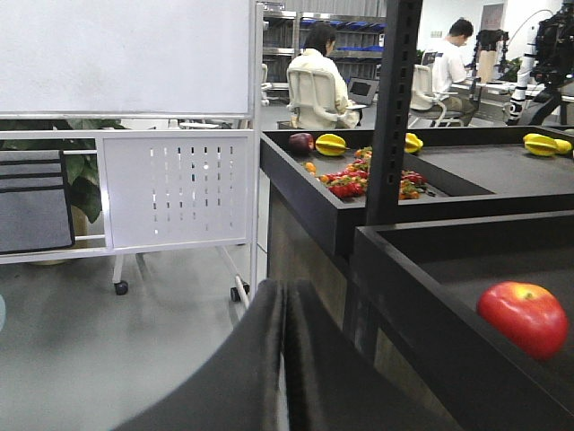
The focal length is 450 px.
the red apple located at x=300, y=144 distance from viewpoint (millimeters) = 1552
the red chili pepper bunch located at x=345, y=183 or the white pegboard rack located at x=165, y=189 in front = red chili pepper bunch
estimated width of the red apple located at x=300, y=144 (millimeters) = 92
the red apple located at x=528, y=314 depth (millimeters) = 557
